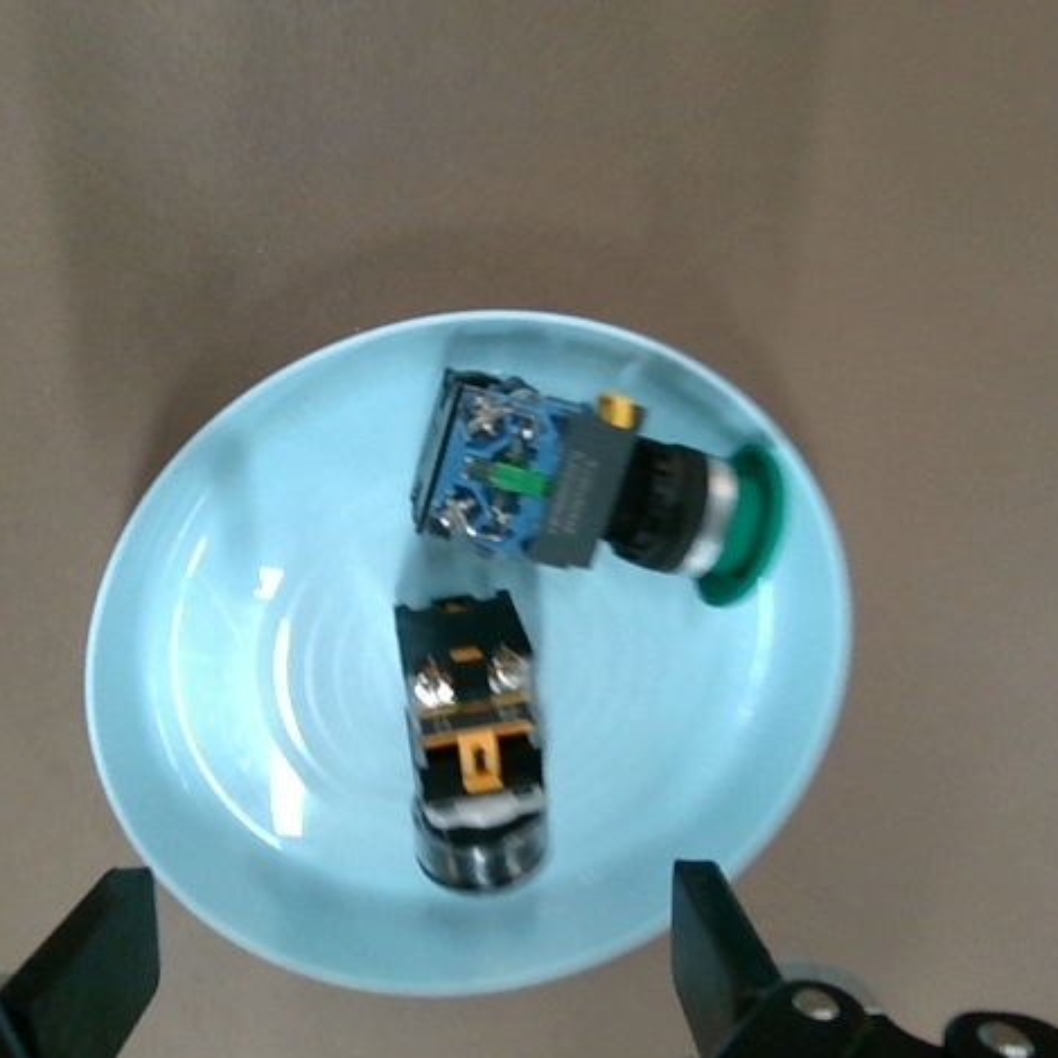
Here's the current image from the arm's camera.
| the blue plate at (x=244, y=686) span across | 7.1 inches. |
